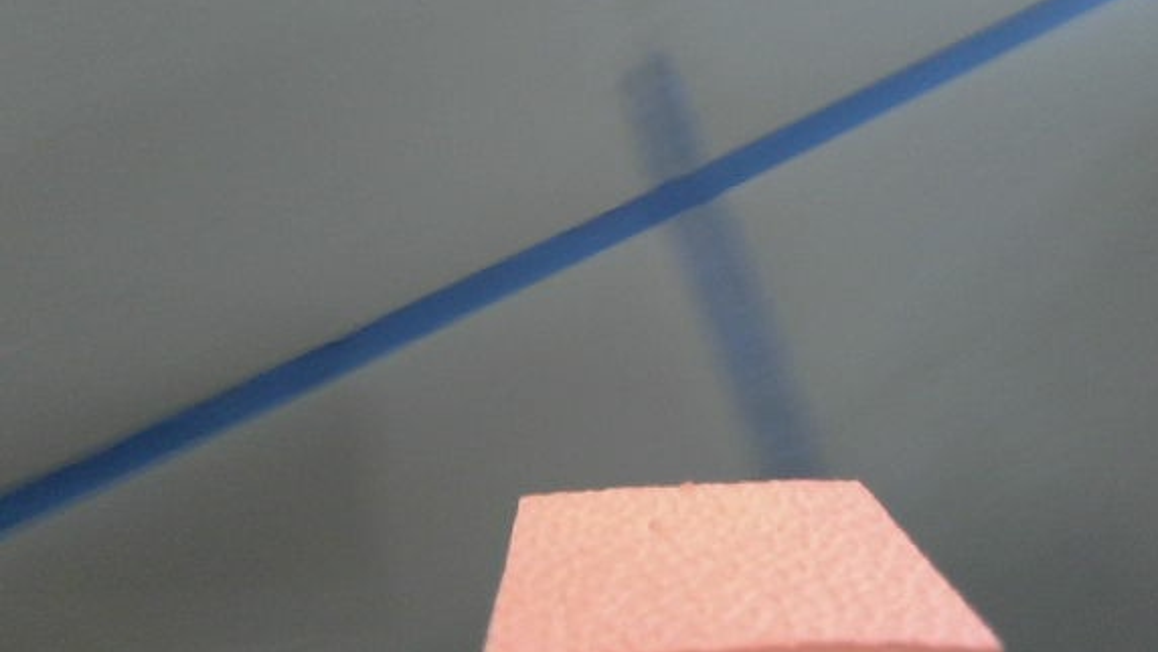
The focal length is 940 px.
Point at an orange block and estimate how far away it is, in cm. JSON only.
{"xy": [699, 602], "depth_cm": 12.5}
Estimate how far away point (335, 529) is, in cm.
27.6
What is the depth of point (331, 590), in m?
0.276
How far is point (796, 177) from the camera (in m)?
0.300
